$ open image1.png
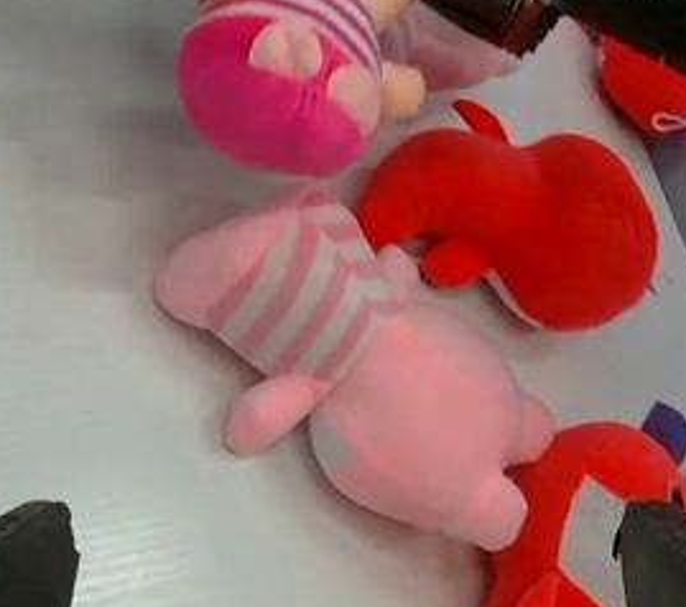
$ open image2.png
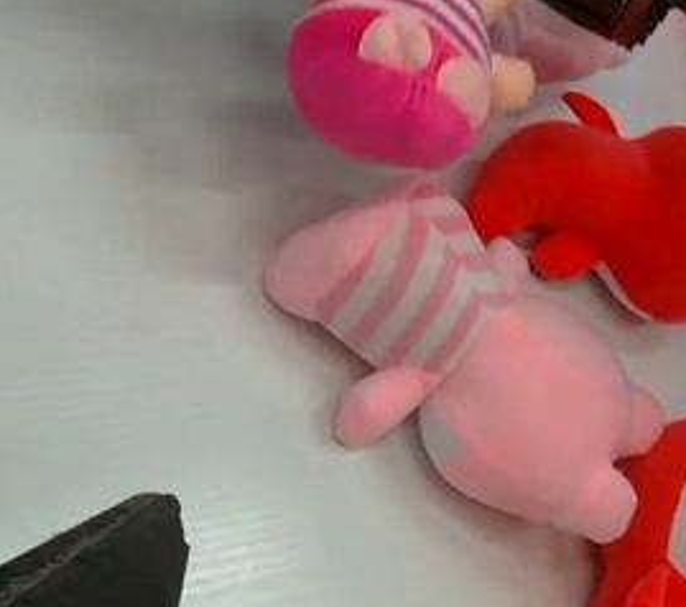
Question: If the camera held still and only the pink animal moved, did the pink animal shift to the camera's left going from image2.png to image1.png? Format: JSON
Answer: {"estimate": "yes"}

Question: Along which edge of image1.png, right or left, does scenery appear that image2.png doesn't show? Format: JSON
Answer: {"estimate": "right"}

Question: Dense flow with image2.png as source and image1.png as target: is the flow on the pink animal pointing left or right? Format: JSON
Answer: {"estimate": "left"}

